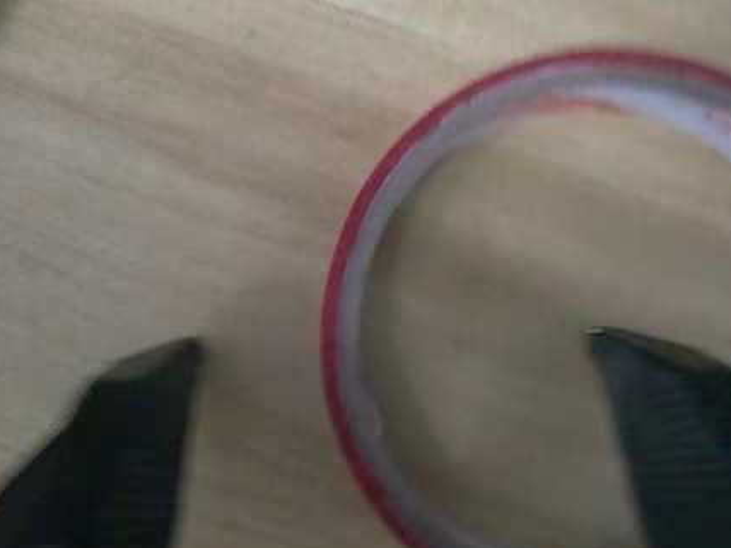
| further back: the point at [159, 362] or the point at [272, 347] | the point at [272, 347] |
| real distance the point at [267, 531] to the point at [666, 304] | 3 inches |
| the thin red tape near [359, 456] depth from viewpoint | 4 inches |
